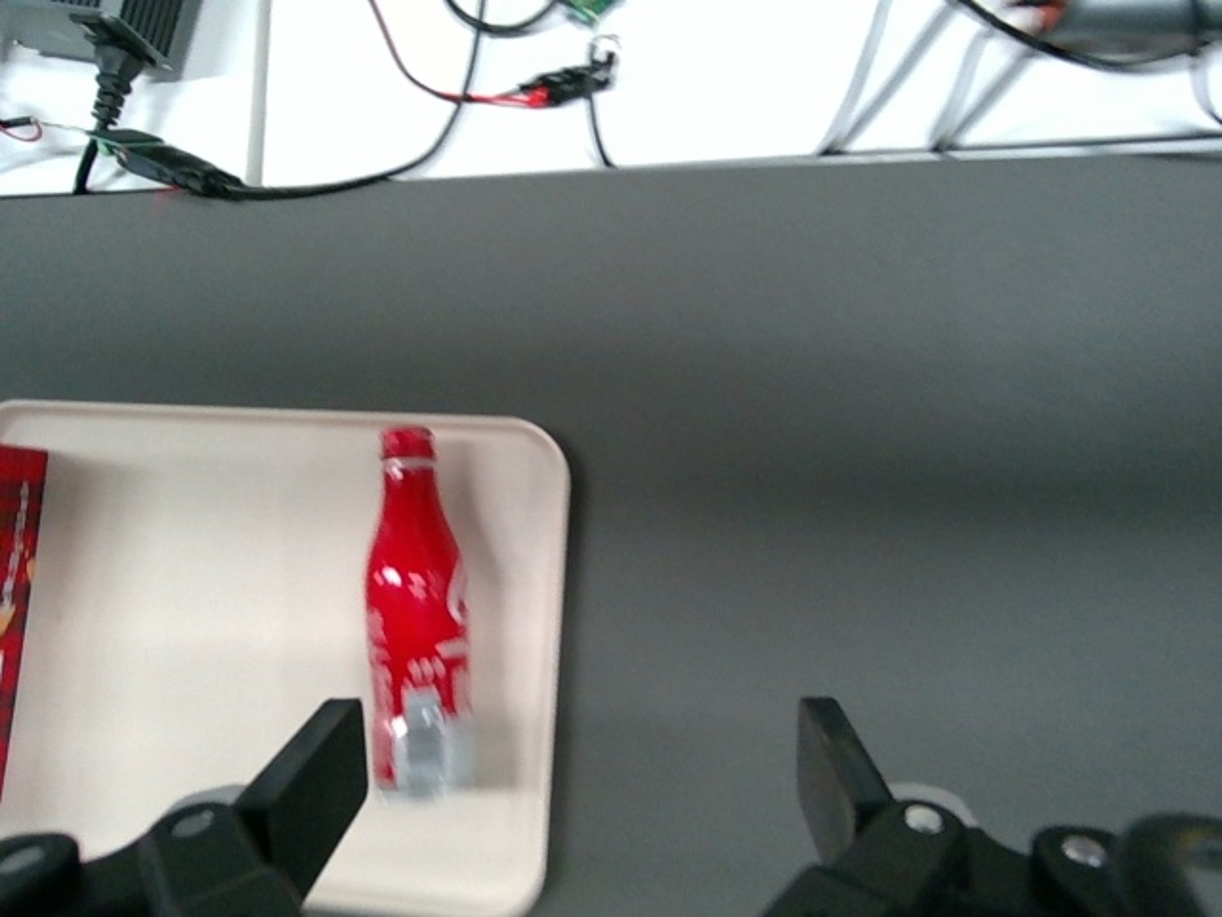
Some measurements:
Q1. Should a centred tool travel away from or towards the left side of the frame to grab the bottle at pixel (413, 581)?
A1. towards

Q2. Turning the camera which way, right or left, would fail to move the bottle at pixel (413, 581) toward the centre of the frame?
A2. right

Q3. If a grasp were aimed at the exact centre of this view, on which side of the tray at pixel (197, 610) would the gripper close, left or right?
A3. right

